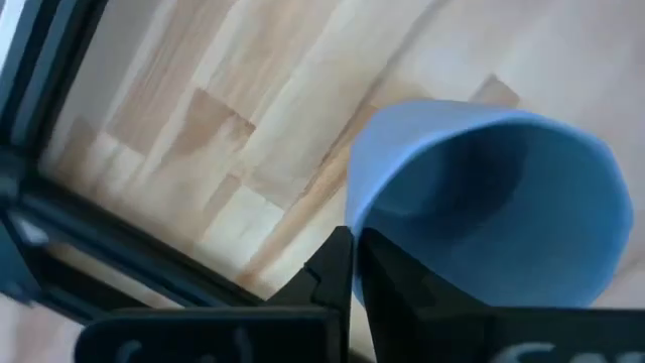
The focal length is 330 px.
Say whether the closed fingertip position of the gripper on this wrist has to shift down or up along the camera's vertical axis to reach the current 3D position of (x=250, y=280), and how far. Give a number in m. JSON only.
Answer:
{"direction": "down", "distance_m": 0.049}

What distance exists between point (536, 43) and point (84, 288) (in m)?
0.32

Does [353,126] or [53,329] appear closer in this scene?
[353,126]

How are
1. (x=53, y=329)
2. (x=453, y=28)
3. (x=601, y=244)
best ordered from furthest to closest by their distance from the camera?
(x=53, y=329), (x=453, y=28), (x=601, y=244)

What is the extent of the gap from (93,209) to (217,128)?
0.10 metres

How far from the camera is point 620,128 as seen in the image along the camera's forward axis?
190 mm

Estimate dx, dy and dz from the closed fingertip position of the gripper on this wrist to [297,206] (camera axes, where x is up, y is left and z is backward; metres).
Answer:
(0.005, 0.028, -0.104)

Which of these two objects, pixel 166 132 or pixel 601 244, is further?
pixel 166 132

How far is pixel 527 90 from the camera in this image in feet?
0.61

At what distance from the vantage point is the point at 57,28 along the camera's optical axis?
16.7 cm

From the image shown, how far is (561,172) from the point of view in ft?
0.38

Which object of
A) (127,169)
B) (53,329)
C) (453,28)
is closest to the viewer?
(453,28)

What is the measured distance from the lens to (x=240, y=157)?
0.20 m

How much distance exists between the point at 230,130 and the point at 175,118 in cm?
3.4

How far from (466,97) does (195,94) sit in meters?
0.16

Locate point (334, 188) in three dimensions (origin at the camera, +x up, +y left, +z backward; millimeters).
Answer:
(-2, -6, -209)

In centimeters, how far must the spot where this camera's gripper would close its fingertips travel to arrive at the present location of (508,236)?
7.5

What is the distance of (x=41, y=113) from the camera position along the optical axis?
187mm

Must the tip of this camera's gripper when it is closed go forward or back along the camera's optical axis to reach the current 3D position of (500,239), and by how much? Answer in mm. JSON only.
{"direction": "forward", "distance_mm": 32}

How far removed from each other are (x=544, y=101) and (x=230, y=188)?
19.6cm

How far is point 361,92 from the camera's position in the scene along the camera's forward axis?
0.19 m

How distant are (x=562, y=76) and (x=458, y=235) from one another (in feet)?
0.37

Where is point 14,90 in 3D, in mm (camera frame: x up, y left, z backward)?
(52, 171, -177)

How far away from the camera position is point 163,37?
0.18 meters

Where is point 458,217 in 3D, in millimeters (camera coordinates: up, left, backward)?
(-17, -70, -171)

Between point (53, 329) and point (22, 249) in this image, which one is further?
point (53, 329)

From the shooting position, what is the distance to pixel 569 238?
115 mm
